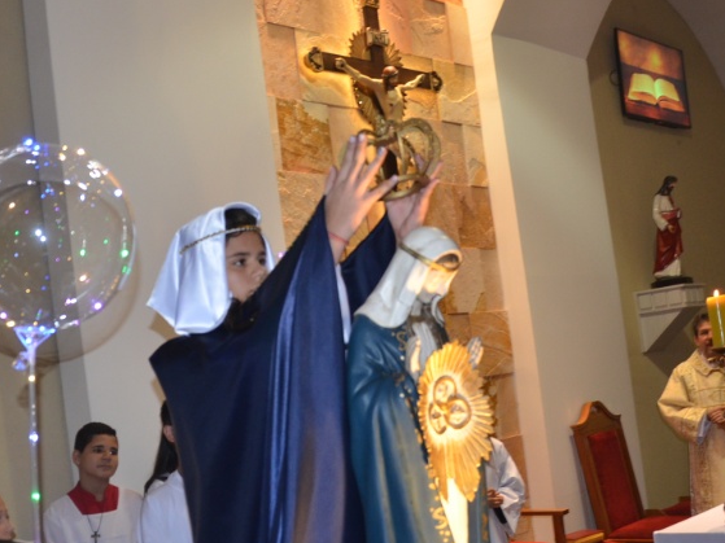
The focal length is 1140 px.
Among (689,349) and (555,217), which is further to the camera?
(689,349)

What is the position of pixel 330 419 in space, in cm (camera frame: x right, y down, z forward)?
(-7, 30, 229)

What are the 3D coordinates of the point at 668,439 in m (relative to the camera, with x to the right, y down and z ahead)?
(2.54, 1.40, 9.56)

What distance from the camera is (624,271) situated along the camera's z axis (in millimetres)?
9599

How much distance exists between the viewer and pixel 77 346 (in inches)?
194

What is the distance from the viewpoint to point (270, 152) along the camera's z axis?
596 centimetres

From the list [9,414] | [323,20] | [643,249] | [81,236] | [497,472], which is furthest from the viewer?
[643,249]

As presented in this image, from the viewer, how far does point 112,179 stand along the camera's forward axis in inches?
125

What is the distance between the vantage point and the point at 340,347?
2.35 metres

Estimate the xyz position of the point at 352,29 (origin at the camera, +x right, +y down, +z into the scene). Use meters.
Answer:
(-0.07, -1.52, 7.26)

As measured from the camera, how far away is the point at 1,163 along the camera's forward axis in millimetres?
2929

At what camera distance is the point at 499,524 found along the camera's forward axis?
5.45 meters

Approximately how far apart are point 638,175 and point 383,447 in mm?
8416

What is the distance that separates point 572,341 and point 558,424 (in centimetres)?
66

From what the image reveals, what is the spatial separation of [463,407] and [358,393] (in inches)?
8.8

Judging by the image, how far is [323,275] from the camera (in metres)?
2.36

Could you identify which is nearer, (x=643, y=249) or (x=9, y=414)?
(x=9, y=414)

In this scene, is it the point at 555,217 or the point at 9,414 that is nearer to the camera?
the point at 9,414

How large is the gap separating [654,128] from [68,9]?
267 inches

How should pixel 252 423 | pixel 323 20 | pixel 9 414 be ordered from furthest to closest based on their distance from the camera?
pixel 323 20, pixel 9 414, pixel 252 423

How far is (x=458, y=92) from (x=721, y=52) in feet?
16.5

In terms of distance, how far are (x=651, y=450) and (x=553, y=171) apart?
101 inches

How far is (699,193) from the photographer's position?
1115 cm
